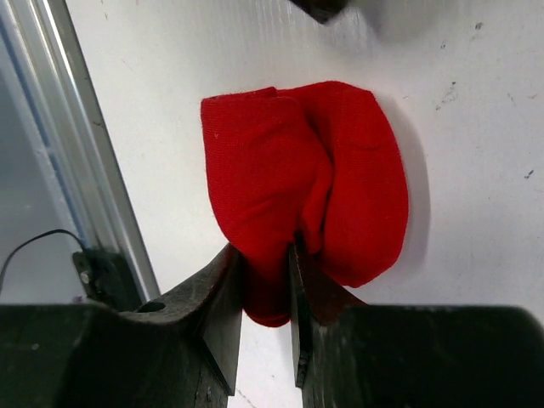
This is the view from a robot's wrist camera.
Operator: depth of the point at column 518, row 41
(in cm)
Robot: Measured from the camera, the point at column 518, row 41 is 9.3 cm away.
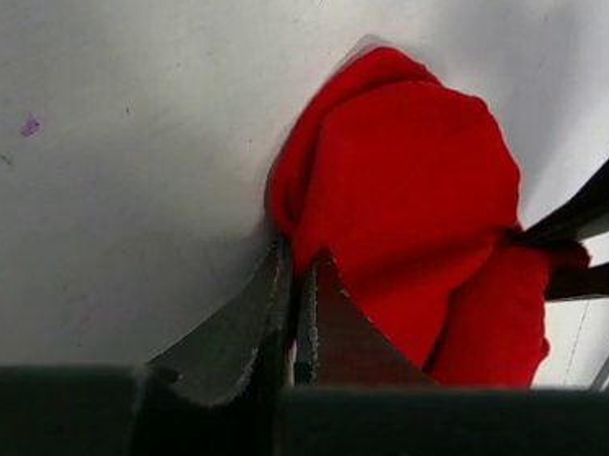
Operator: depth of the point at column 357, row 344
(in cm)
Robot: Measured from the camera, the point at column 357, row 344 is 8.8 cm away.
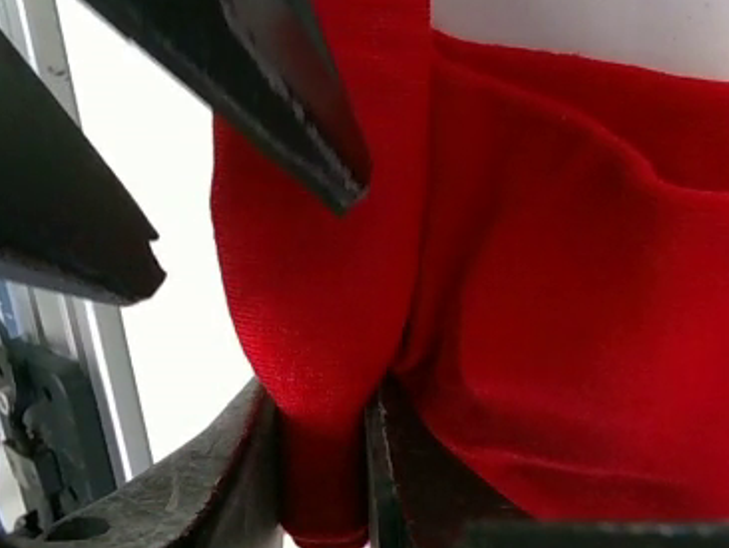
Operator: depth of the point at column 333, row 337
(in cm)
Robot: Measured from the camera, the point at column 333, row 337 is 11.9 cm away.
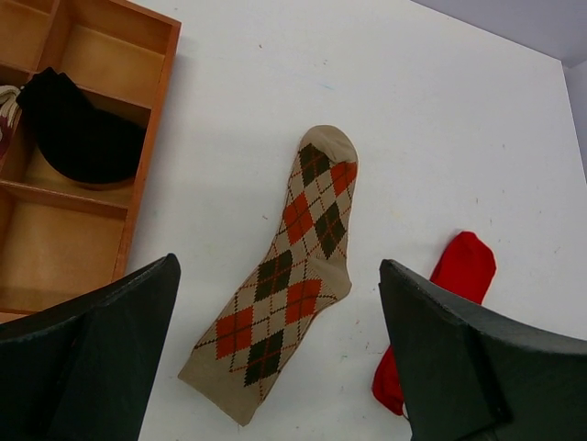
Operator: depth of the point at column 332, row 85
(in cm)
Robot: Measured from the camera, the point at column 332, row 85 is 43.0 cm away.
